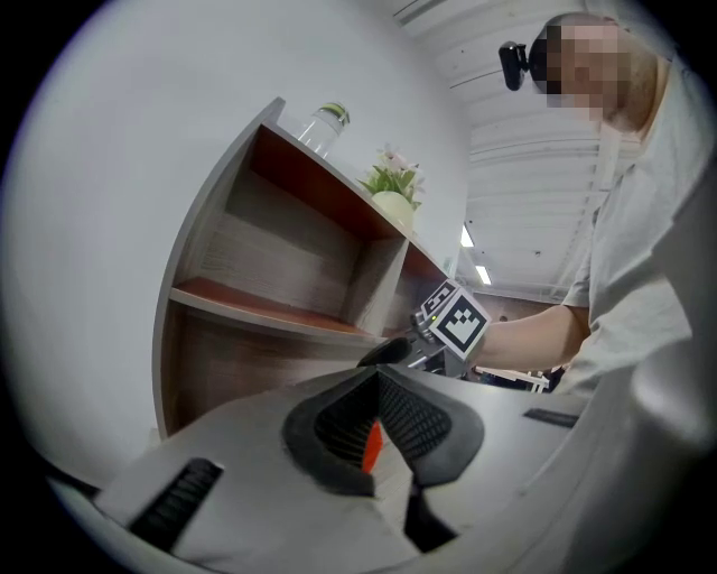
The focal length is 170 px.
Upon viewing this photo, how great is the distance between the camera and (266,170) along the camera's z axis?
0.229 meters

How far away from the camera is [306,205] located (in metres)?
0.314

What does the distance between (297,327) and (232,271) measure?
0.536 ft

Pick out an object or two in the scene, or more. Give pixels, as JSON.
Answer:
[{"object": "orange block", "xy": [372, 447]}]

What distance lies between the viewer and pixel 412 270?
1.766 feet

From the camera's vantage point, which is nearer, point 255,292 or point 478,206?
point 255,292

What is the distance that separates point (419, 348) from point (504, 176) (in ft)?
7.249

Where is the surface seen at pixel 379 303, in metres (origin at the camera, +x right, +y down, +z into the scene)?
(0.026, 0.039, 0.325)

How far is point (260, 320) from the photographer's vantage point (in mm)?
174

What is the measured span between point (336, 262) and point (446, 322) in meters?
0.271

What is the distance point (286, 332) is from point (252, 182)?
0.288 metres

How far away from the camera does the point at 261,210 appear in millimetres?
262

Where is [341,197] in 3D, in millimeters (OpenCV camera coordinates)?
(-40, -141, 260)

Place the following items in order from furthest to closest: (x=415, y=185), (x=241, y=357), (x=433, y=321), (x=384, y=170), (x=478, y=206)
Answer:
1. (x=478, y=206)
2. (x=415, y=185)
3. (x=384, y=170)
4. (x=241, y=357)
5. (x=433, y=321)

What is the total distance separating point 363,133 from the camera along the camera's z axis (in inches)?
14.80

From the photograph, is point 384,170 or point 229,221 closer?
point 229,221

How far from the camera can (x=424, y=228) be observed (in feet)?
1.978

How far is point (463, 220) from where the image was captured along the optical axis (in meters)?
0.891
